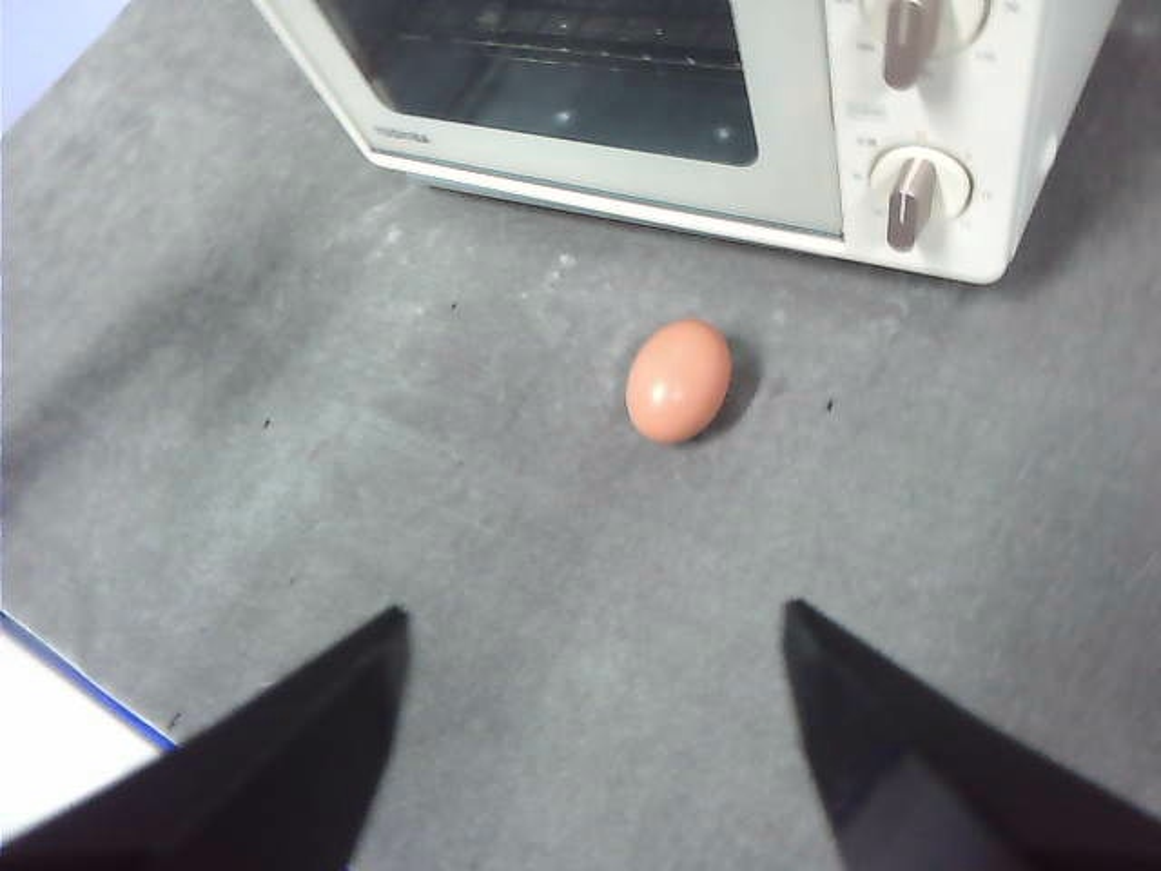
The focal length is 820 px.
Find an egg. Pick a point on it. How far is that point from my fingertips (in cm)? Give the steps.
Where the fingertips would meet: at (601, 629), depth ≈ 12.3 cm
Egg: at (681, 378), depth ≈ 34.4 cm
Forward = object depth − fingertip depth = 34.4 − 12.3 = 22.1 cm
Right of the fingertips ≈ 3.5 cm
Down from the fingertips ≈ -5.3 cm
Distance = √(forward² + right² + down²) = √(22.1² + 3.5² + (-5.3)²) = 23.0 cm
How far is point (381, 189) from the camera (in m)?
0.529
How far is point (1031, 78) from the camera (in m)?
0.247
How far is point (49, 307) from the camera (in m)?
0.580
